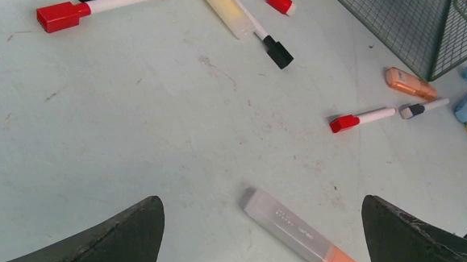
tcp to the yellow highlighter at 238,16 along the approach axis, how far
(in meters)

Along the gripper's pointing direction, the yellow highlighter at 238,16 lies ahead of the fingertips by 0.229 meters.

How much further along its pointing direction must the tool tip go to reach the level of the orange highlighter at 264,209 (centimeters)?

The forward offset of the orange highlighter at 264,209 from the gripper's fingertips along the gripper's axis is 5.9 centimeters.

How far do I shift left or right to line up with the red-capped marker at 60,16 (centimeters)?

With respect to the gripper tips, the lateral displacement of the red-capped marker at 60,16 is 14.0 centimeters to the left.

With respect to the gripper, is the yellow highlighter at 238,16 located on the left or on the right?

For alignment with the yellow highlighter at 238,16, the direction of travel is left.

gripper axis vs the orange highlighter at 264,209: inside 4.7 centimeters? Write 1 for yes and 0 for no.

0

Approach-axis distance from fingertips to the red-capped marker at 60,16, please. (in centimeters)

For the fingertips to be even with the red-capped marker at 60,16, the arm must advance 14.9 centimeters.

